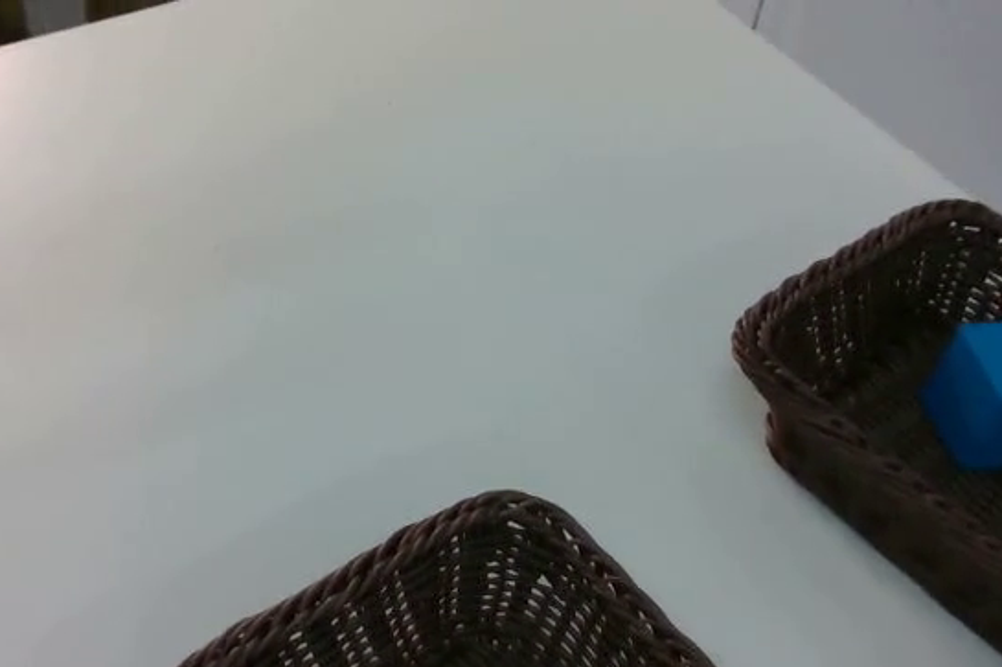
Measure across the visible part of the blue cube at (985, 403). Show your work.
Physical size ≈ 6.8 cm
Edges: (985, 324), (985, 467)
Size in the image = 467 - 324 = 143 px
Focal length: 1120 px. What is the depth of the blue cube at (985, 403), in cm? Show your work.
Distance = focal length × physical size / size in the image = 1120 × 6.8 / 143 = 53.3 cm
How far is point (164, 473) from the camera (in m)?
0.537
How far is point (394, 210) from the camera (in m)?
0.668
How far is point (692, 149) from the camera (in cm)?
72.3
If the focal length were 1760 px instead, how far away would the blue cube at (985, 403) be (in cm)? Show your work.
Distance = focal length × physical size / size in the image = 1760 × 6.8 / 143 = 83.7 cm
